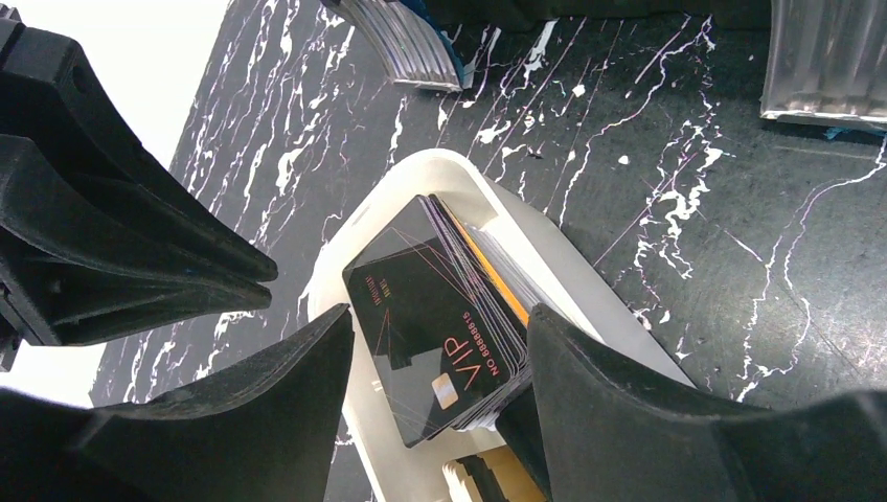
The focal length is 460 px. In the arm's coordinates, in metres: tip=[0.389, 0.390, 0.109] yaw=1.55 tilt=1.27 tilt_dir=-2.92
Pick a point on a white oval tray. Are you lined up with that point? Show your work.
White oval tray: at (435, 172)
Where the gripper would land, going straight down: (469, 321)
Error right in the image: about -0.011 m
Error up in the image: about 0.062 m
Image right, in the arm's axes = (cos(yaw), sin(yaw)) = (cos(1.55), sin(1.55)) = (0.021, 1.000)
Image up, in the arm's axes = (-sin(yaw), cos(yaw)) = (-1.000, 0.021)
Move = error right * image right + error up * image up = -0.011 * (0.021, 1.000) + 0.062 * (-1.000, 0.021) = (-0.062, -0.010) m
Target = tip + move = (0.389, 0.390) + (-0.062, -0.010) = (0.327, 0.380) m
Length of the move = sqrt((-0.062)^2 + (-0.010)^2) = 0.063 m
Lined up (within 0.02 m)? 0.063 >= 0.02, so no
